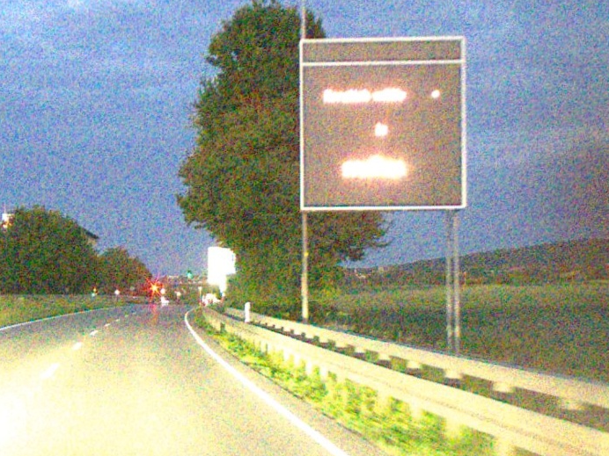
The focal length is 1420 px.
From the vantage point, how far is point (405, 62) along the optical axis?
31999 millimetres

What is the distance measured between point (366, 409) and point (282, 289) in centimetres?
3314

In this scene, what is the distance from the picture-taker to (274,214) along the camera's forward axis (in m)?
52.4

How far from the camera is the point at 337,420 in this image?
1744cm

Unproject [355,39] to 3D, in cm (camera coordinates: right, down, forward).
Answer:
(109, -397, 3195)

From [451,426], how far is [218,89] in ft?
148

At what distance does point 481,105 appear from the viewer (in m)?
32.0

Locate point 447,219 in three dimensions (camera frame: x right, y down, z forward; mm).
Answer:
(3268, -181, 33397)

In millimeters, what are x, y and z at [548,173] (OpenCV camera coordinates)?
(5259, -1111, 31682)

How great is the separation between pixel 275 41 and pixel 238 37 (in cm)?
151

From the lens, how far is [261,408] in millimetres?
18747

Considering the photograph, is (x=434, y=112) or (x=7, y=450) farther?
(x=434, y=112)

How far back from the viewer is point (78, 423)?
52.4 ft

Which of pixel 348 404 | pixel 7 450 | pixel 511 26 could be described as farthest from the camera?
pixel 511 26

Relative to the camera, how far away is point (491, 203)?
104ft

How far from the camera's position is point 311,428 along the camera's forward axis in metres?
16.1

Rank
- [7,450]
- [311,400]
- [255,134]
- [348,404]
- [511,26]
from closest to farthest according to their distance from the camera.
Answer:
[7,450] < [348,404] < [311,400] < [511,26] < [255,134]

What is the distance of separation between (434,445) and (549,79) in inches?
740

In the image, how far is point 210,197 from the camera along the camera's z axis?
62.9 meters

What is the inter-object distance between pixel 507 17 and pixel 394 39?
2.45 m

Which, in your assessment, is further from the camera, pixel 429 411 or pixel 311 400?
pixel 311 400

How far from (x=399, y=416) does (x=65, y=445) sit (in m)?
4.87

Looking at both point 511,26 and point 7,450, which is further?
point 511,26
